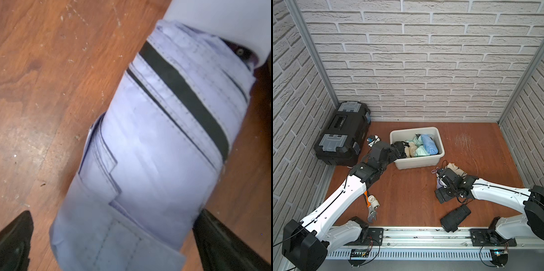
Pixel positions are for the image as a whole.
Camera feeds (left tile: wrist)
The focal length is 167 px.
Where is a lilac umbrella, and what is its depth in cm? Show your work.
Pixel: (156, 133)
Edge pixels: (107, 109), (225, 159)
Apparent size = √((225 − 107)² + (159 − 109)²) = 128 px
True size ≈ 5.8 cm
Distance from the camera = focal length × true size / apparent size = 167 × 5.8 / 128 = 7.6 cm
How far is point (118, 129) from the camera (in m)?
0.078
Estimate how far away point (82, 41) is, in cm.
10.7
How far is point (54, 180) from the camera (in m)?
0.117
